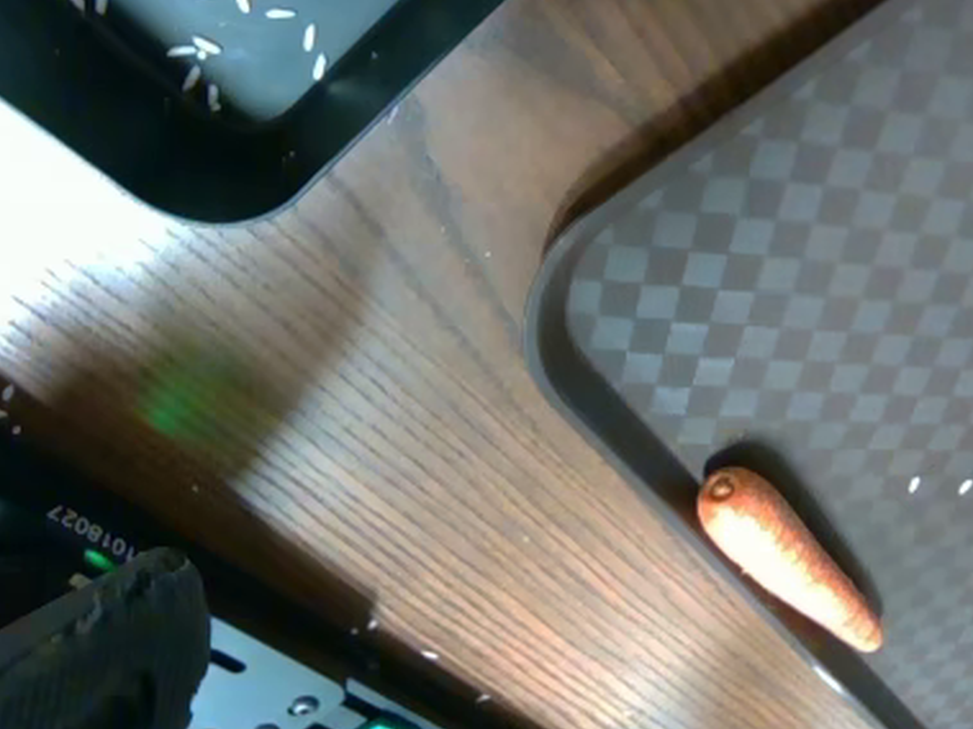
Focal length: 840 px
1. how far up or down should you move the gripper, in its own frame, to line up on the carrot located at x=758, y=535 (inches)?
Move the gripper 5.0 in down.
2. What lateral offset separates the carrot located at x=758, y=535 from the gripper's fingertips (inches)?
Approximately 2.3 in to the right.
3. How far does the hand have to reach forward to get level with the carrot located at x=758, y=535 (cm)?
15.0 cm forward.
